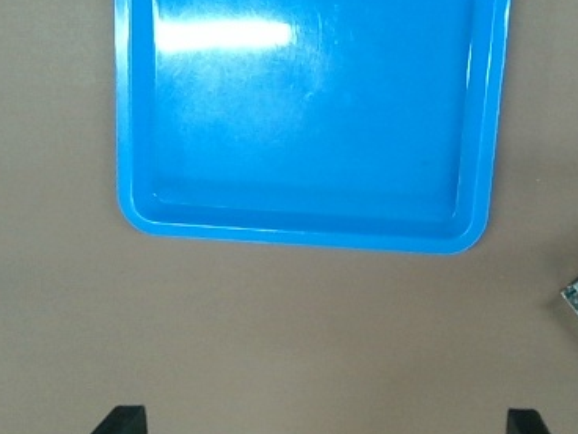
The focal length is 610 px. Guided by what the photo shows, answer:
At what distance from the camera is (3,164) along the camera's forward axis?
23.90 inches

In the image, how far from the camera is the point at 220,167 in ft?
1.91

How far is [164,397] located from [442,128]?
1.267 feet

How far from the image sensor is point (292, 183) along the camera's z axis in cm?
57.5

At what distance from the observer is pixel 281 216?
57.7cm

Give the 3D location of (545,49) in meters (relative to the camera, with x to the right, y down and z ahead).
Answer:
(0.231, -0.151, 0.523)

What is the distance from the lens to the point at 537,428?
13.2 cm

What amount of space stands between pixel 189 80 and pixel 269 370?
291mm

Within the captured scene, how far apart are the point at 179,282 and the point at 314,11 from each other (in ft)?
0.94

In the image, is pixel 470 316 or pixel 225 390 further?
pixel 225 390

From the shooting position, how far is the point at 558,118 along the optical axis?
21.02 inches

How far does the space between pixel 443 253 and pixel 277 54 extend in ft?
0.77

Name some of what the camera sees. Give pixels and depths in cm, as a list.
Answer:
- blue tray [311, 87]: 55.5 cm

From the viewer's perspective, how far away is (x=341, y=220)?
56.9 cm

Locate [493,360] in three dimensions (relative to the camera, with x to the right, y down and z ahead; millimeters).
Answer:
(205, 144, 590)

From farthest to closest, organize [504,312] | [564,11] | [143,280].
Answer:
[143,280] → [504,312] → [564,11]

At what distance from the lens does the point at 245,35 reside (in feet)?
1.81

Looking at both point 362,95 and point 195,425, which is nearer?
point 362,95
